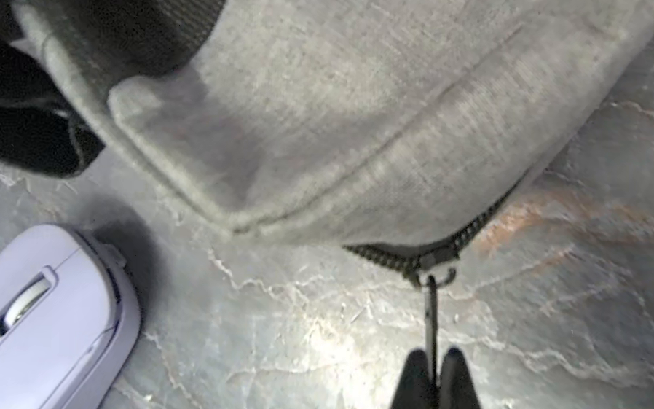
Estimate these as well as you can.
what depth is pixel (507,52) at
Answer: 87 millimeters
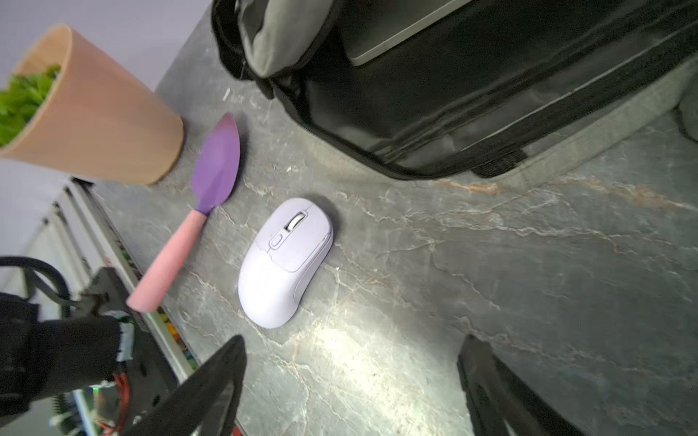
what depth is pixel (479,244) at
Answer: 176 millimeters
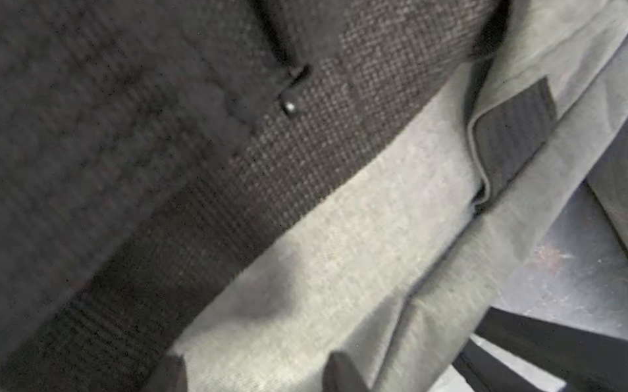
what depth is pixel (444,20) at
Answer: 95 millimeters
